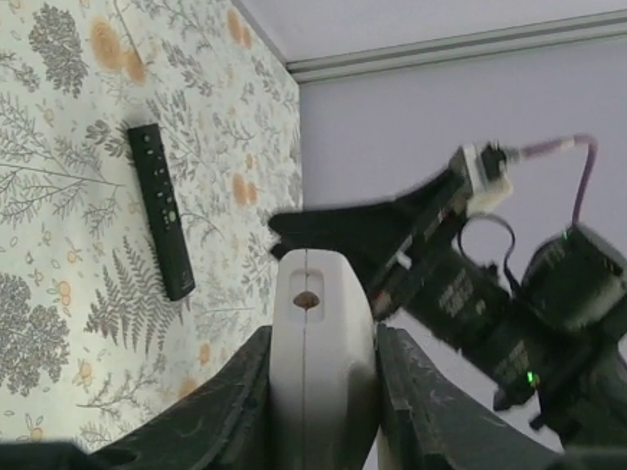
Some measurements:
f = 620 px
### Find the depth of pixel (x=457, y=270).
Approx. 39.8 cm

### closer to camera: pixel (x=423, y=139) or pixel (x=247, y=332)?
Pixel (x=247, y=332)

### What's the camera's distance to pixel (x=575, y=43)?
Approx. 91.2 cm

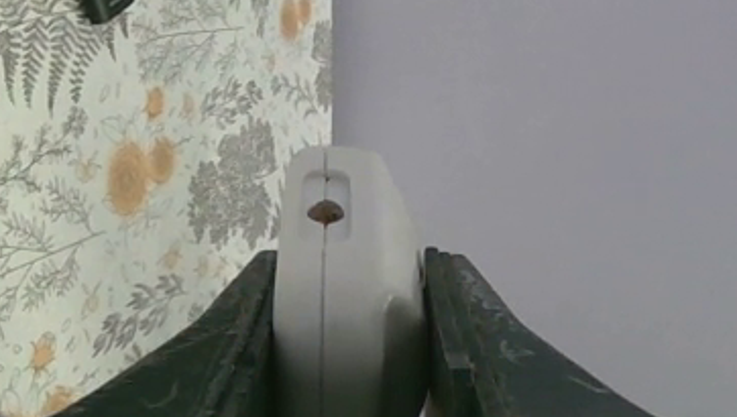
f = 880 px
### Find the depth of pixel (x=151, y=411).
Approx. 8.1 cm

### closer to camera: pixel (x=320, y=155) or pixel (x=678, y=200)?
Pixel (x=320, y=155)

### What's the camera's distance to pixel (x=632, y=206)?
Approx. 83.3 cm

